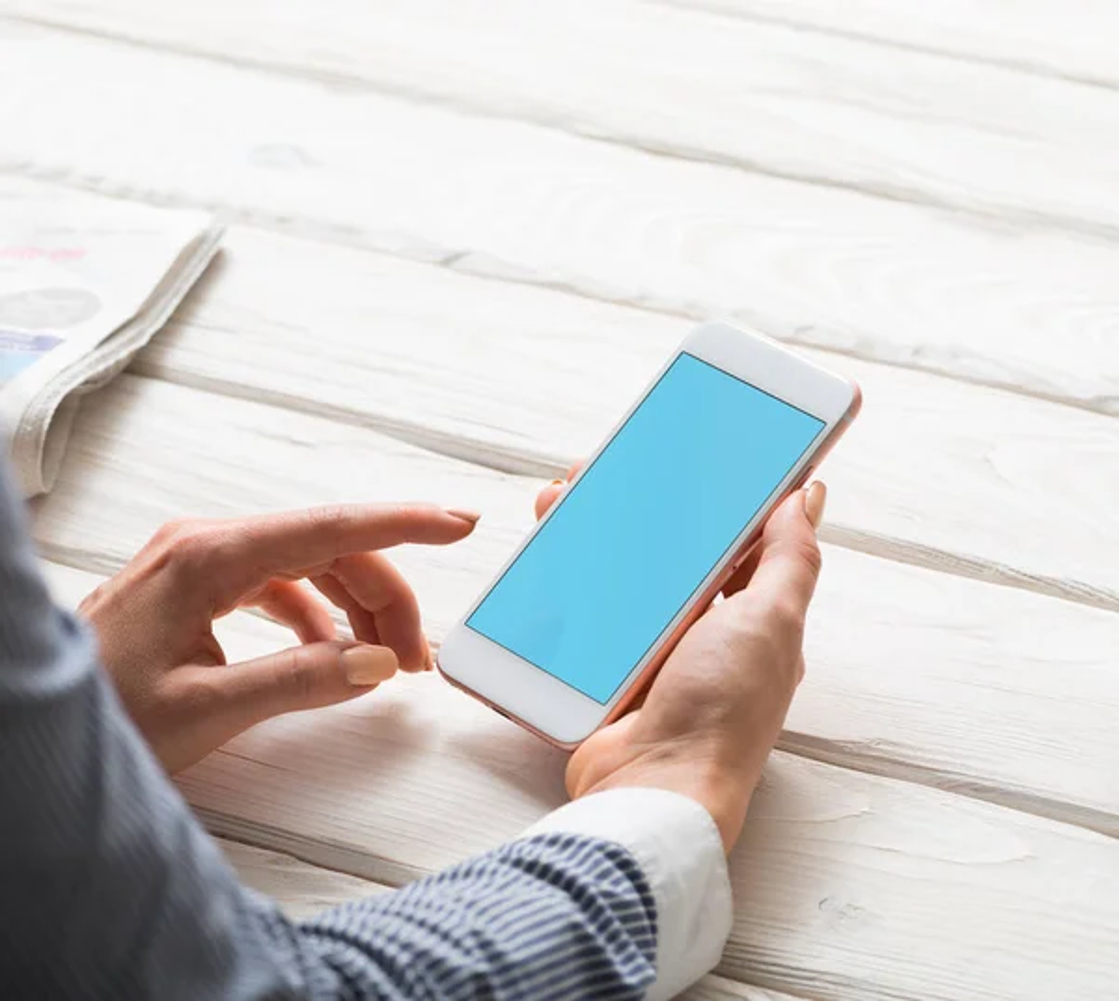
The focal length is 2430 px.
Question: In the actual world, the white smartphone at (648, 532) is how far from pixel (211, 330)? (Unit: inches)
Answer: 7.1 in

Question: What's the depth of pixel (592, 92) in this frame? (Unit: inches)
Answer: 33.2 in

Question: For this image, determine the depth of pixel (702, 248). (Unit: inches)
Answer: 30.7 in

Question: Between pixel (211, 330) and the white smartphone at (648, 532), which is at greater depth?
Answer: pixel (211, 330)

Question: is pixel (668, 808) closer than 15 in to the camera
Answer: no

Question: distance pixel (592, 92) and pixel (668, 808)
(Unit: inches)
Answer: 13.0 in

